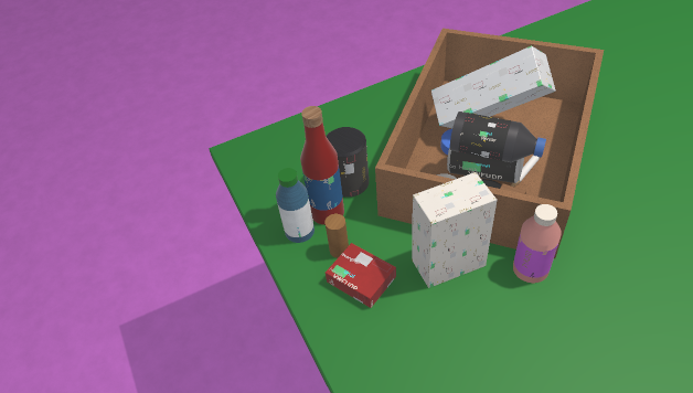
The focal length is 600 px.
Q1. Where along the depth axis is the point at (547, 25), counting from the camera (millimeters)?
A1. Close to 1387 millimetres.

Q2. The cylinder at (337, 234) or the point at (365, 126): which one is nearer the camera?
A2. The cylinder at (337, 234).

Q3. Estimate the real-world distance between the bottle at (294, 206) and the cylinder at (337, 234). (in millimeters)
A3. approx 82 millimetres

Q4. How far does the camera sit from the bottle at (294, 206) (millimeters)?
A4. It's 962 millimetres away.

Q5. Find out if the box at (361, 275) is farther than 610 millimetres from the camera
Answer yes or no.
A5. yes

